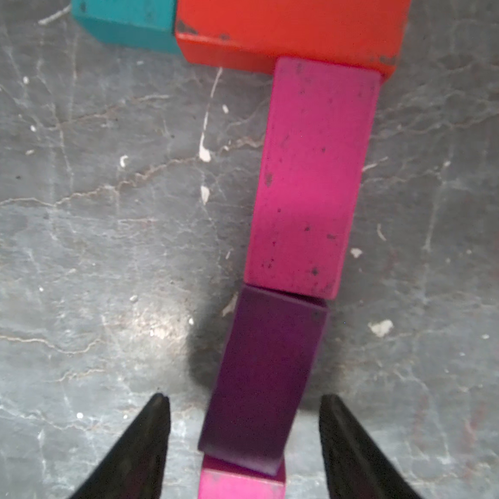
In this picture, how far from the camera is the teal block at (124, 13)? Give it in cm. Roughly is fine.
about 8 cm

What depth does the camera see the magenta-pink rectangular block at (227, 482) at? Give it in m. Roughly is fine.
about 0.10 m

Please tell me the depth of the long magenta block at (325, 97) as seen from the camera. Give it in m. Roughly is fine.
about 0.08 m

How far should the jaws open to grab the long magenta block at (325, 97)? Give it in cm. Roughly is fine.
about 3 cm

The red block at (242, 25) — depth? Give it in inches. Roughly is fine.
about 3 in

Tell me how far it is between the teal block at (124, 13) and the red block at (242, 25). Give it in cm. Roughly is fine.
about 3 cm

